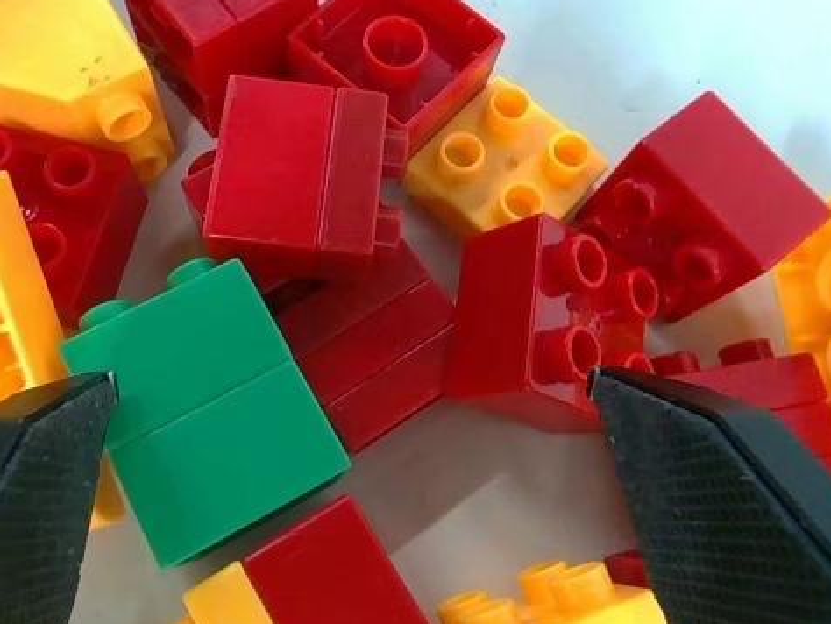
0.03 meters of clearance, enough for the green block at pixel x=258, y=449?
Yes

Whats the length of the green block at pixel x=258, y=449
0.031 meters

